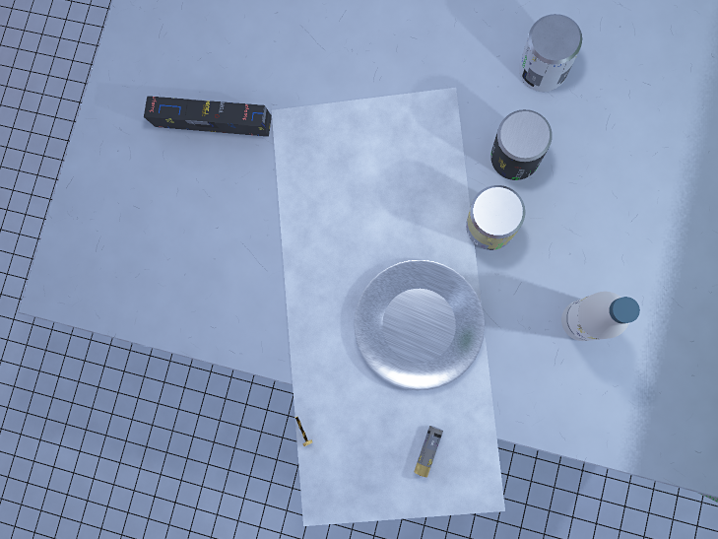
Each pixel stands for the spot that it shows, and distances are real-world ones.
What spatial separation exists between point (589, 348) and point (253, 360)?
0.498m

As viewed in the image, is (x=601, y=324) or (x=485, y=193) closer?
(x=601, y=324)

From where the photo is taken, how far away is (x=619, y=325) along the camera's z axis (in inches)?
33.50

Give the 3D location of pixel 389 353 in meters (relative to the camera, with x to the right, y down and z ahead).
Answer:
(0.045, 0.124, 1.040)

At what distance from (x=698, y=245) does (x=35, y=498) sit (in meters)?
1.675

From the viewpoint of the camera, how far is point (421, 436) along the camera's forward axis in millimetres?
1028

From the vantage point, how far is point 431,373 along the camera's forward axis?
3.365 feet

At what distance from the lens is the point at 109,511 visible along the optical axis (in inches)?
70.92

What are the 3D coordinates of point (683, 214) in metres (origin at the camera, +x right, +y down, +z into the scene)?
(0.477, -0.081, 1.032)

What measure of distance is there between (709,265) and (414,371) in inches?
17.97

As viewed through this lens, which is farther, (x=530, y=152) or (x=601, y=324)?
(x=530, y=152)

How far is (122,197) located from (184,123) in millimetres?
157

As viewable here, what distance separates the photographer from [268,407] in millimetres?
1795

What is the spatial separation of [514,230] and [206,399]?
1127 mm

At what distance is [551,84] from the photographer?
3.417 feet

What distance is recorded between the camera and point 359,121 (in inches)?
43.15

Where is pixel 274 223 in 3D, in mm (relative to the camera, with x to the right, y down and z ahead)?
(-132, -72, 1091)

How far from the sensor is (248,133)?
1104mm

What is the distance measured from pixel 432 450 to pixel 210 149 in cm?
57.6

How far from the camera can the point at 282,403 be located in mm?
1793
